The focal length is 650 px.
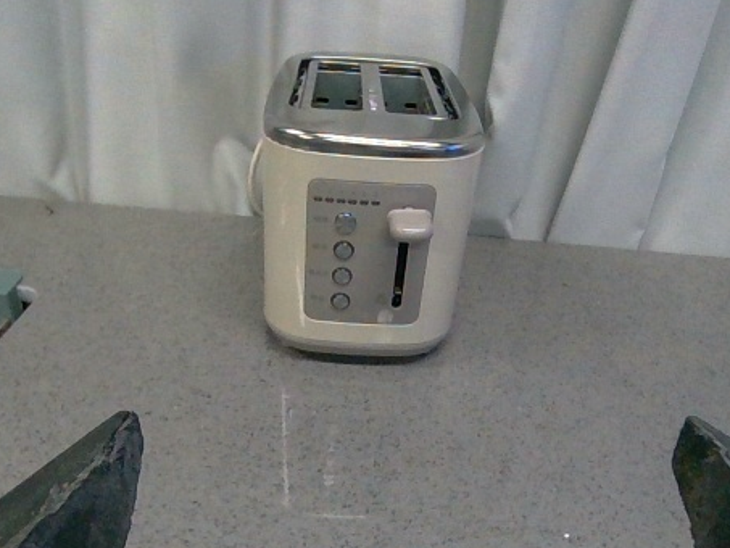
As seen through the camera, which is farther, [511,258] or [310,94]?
[511,258]

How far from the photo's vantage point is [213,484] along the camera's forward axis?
386mm

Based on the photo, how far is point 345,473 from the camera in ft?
1.32

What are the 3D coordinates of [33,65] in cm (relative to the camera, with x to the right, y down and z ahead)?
(-33.8, -21.2, 65.5)

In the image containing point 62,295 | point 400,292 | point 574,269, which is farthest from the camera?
point 574,269

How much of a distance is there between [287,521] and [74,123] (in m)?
0.52

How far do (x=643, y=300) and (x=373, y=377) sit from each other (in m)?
0.31

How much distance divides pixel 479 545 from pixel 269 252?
239 millimetres

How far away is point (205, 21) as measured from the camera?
2.052 feet

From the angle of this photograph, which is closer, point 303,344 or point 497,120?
point 303,344

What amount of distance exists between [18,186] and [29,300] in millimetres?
214

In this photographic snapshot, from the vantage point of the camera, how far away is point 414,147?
0.41m

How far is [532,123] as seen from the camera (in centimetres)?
64.4

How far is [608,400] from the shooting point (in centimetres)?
49.1

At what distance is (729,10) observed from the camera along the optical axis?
60.4cm

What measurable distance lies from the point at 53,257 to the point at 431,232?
40.2 cm

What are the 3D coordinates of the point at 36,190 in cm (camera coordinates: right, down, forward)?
(-37.3, -9.4, 72.2)

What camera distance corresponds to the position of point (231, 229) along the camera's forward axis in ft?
2.30

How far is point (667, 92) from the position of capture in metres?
0.63

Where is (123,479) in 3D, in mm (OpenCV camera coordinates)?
(-34, 29, 88)

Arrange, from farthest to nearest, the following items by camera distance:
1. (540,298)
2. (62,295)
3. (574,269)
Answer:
(574,269) → (540,298) → (62,295)

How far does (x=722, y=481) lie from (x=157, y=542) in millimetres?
331

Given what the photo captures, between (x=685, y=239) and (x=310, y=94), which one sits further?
(x=685, y=239)
